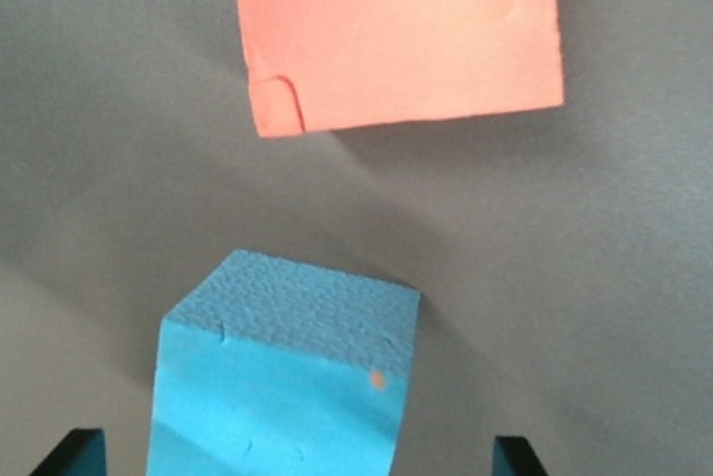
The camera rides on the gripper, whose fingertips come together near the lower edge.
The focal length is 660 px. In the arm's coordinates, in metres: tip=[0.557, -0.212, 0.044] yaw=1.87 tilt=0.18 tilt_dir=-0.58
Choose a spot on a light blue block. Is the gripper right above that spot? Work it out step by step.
Light blue block: at (275, 444)
Going straight down, the gripper lands at: (300, 469)
Error right in the image: about -0.003 m
Error up in the image: about 0.014 m
Image right, in the arm's axes = (cos(yaw), sin(yaw)) = (cos(1.87), sin(1.87)) = (-0.295, 0.956)
Image up, in the arm's axes = (-sin(yaw), cos(yaw)) = (-0.956, -0.295)
Move = error right * image right + error up * image up = -0.003 * (-0.295, 0.956) + 0.014 * (-0.956, -0.295) = (-0.012, -0.007) m
New position = tip + move = (0.557, -0.212) + (-0.012, -0.007) = (0.545, -0.219) m
Distance to move = sqrt((-0.012)^2 + (-0.007)^2) = 0.014 m
Lined up (within 0.02 m)? 0.014 < 0.02, so yes
